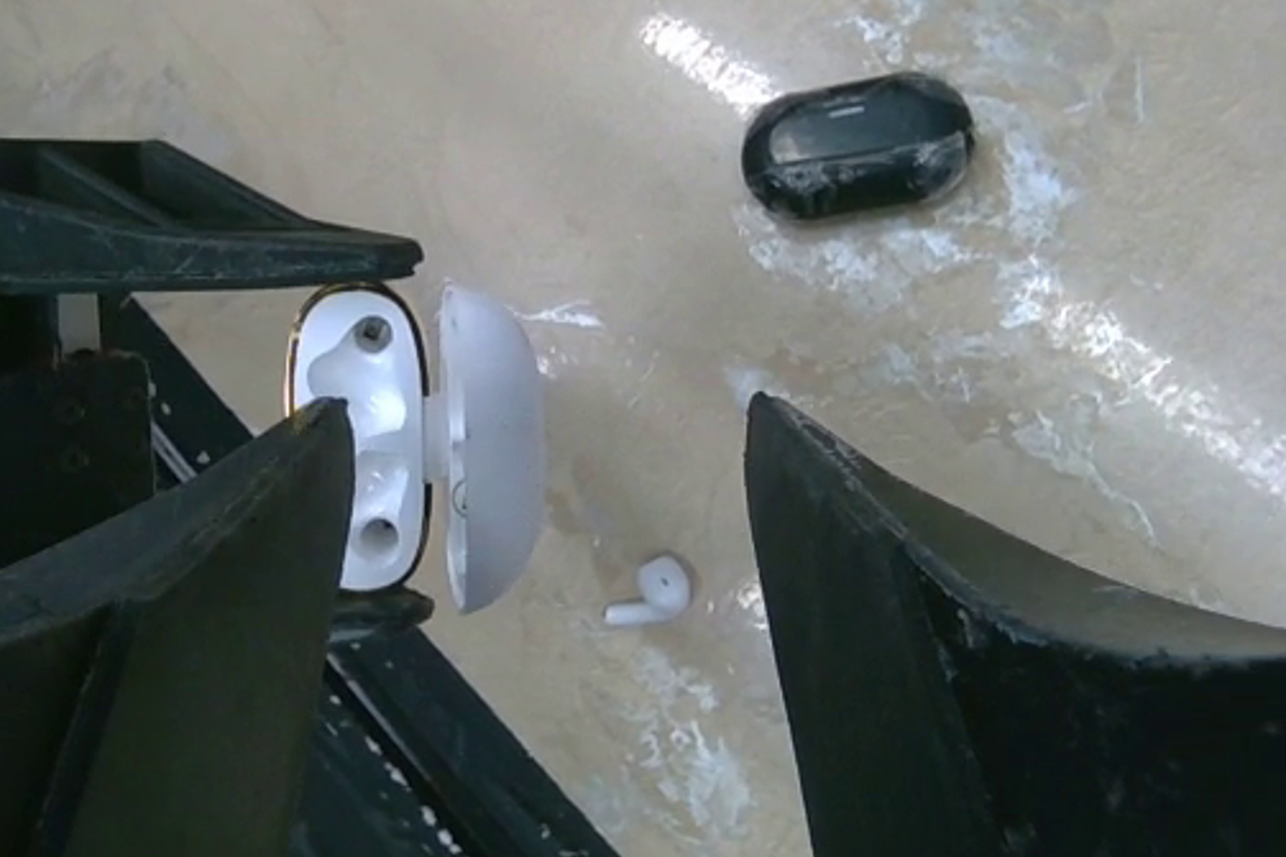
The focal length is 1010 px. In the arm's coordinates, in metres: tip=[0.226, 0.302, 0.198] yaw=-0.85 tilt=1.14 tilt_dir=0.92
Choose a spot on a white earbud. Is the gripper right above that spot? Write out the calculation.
White earbud: pixel (663, 576)
Spot straight below the gripper: (784, 470)
Error right in the picture ≈ -0.038 m
Error up in the picture ≈ -0.032 m
Picture right, in the arm's axes = (cos(yaw), sin(yaw)) = (cos(-0.85), sin(-0.85)) = (0.660, -0.751)
Picture up, in the arm's axes = (-sin(yaw), cos(yaw)) = (0.751, 0.660)
Move = error right * picture right + error up * picture up = -0.038 * (0.660, -0.751) + (-0.032) * (0.751, 0.660) = (-0.049, 0.007) m
Target = tip + move = (0.226, 0.302) + (-0.049, 0.007) = (0.177, 0.309) m
Length of the move = sqrt((-0.049)^2 + 0.007^2) = 0.049 m
Lined up (within 0.02 m)? 0.049 >= 0.02, so no
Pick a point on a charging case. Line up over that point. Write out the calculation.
Charging case: pixel (464, 436)
Spot straight below the gripper: (784, 470)
Error right in the picture ≈ -0.015 m
Error up in the picture ≈ -0.002 m
Picture right, in the arm's axes = (cos(yaw), sin(yaw)) = (cos(-0.85), sin(-0.85)) = (0.660, -0.751)
Picture up, in the arm's axes = (-sin(yaw), cos(yaw)) = (0.751, 0.660)
Move = error right * picture right + error up * picture up = -0.015 * (0.660, -0.751) + (-0.002) * (0.751, 0.660) = (-0.011, 0.010) m
Target = tip + move = (0.226, 0.302) + (-0.011, 0.010) = (0.215, 0.312) m
Length of the move = sqrt((-0.011)^2 + 0.010^2) = 0.015 m
Lined up before moving (within 0.02 m)? 0.015 < 0.02, so yes
